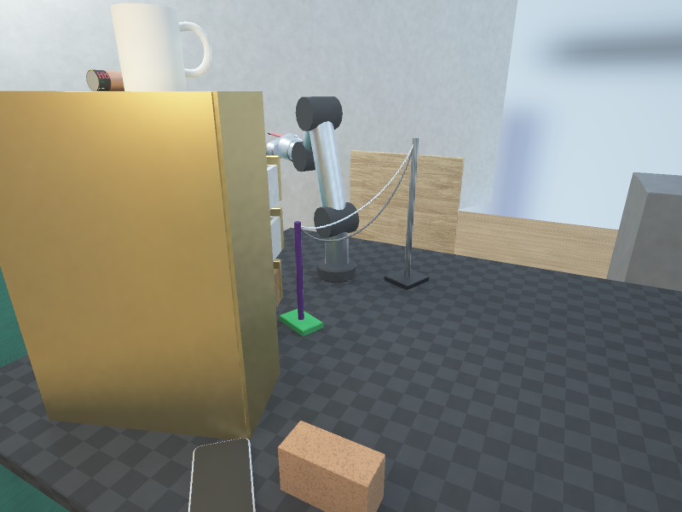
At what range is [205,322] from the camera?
0.543 m

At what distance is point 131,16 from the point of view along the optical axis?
18.66 inches

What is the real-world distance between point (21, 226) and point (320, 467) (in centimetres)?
46.9

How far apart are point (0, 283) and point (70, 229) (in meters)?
0.644

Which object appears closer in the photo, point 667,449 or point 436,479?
point 436,479

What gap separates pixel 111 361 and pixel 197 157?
12.84 inches

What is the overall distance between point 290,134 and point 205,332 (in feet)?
2.849

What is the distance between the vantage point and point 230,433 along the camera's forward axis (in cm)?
60.6

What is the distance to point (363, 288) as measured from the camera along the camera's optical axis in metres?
1.082

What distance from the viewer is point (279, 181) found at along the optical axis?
29.13 inches

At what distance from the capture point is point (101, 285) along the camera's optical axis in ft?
1.785

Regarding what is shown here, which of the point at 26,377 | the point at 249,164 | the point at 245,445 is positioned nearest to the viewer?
the point at 249,164

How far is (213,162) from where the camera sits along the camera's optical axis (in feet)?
1.524

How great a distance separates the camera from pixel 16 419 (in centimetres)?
64.8

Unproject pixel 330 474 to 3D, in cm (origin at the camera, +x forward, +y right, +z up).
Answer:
(47.8, -1.2, -24.7)

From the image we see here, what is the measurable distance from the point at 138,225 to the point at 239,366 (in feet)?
0.719

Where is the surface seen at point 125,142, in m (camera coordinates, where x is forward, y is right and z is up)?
(0.470, -0.240, 0.127)

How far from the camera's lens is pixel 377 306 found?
38.90 inches

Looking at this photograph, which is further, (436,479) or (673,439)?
(673,439)

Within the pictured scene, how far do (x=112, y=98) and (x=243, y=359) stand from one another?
345mm

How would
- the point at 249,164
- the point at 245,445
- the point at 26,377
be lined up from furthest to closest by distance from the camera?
1. the point at 26,377
2. the point at 245,445
3. the point at 249,164

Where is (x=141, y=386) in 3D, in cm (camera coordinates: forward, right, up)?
(59.7, -28.2, -18.5)

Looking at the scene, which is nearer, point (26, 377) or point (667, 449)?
point (667, 449)
